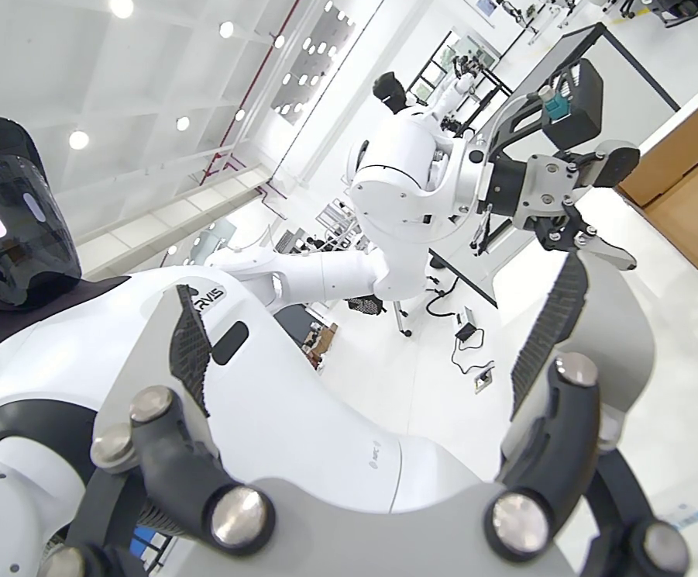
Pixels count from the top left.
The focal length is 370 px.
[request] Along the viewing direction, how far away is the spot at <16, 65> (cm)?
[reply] 304.1 cm.
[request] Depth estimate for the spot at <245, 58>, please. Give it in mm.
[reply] 5217 mm.
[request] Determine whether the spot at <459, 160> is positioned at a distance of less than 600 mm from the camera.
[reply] Yes.
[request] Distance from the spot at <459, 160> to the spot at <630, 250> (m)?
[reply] 0.377 m.
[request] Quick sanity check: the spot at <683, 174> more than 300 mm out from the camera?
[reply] Yes.
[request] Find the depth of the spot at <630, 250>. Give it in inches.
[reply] 20.5 in.
